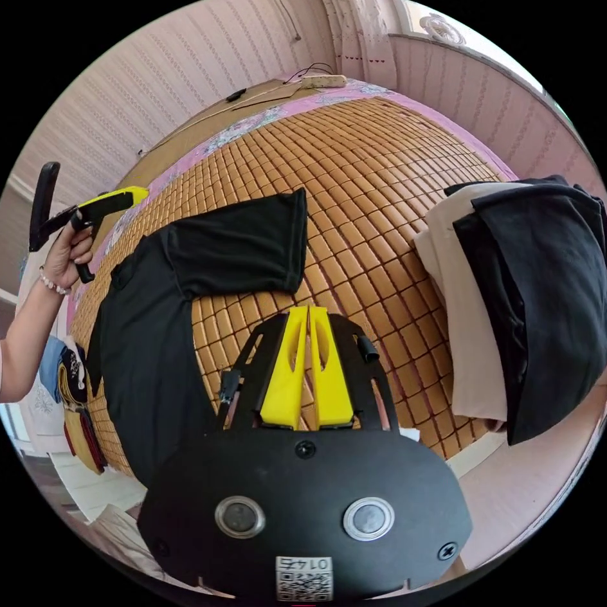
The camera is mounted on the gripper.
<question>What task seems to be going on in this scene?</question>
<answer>Folding clothes</answer>
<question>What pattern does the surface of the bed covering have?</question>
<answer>It has a grid of small rectangular tiles.</answer>
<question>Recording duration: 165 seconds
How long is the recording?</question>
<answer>The recording is 165 seconds long.</answer>
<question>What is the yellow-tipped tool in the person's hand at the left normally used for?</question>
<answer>Gripping and picking things up</answer>
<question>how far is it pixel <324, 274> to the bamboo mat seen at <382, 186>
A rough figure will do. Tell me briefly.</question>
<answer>Around 17 cm.</answer>
